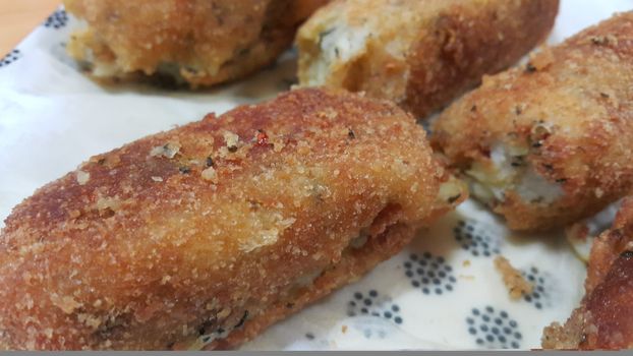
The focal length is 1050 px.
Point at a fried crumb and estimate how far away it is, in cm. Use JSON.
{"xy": [513, 279], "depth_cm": 25.2}
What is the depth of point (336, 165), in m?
0.23
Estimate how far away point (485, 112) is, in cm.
26.3
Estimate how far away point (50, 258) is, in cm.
20.9
